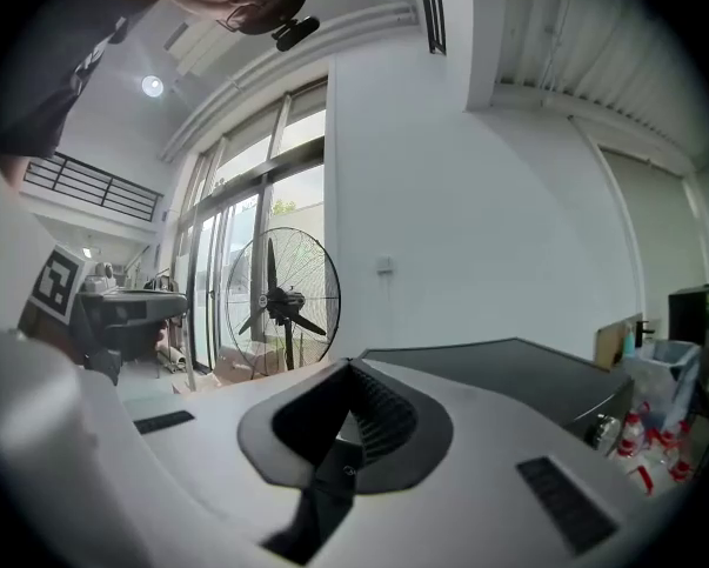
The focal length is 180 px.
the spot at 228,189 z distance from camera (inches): 76.4
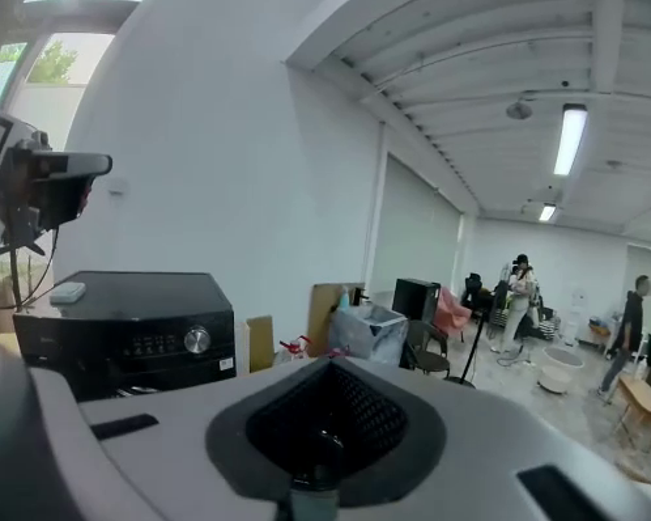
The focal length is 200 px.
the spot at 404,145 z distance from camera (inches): 89.7
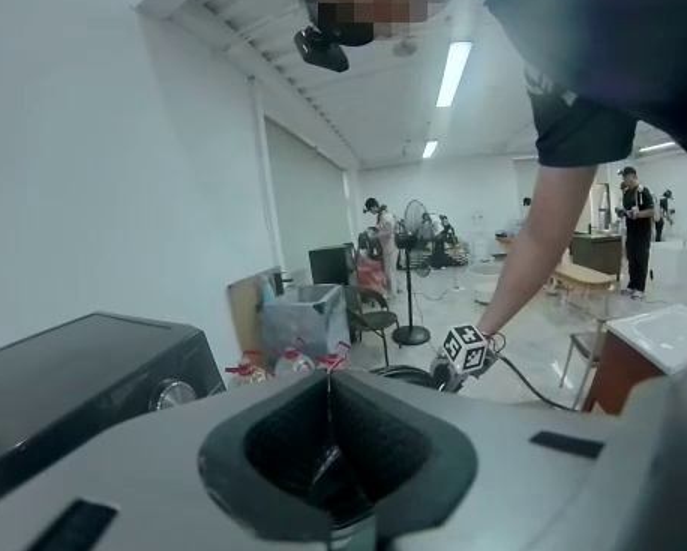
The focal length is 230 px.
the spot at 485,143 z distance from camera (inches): 177.4
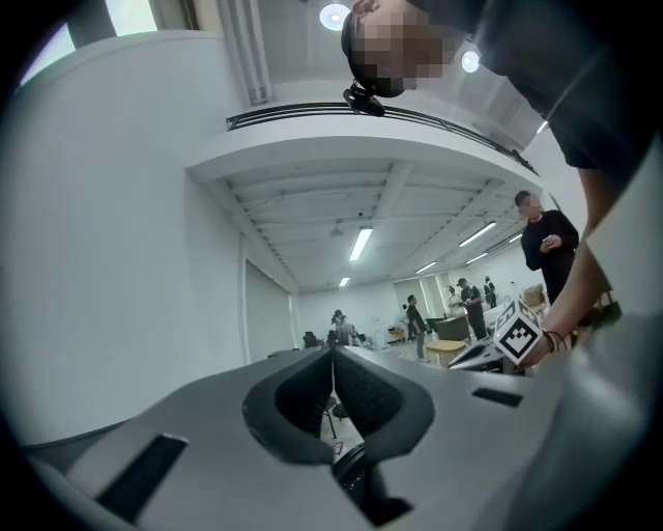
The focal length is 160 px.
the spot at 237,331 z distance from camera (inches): 62.9
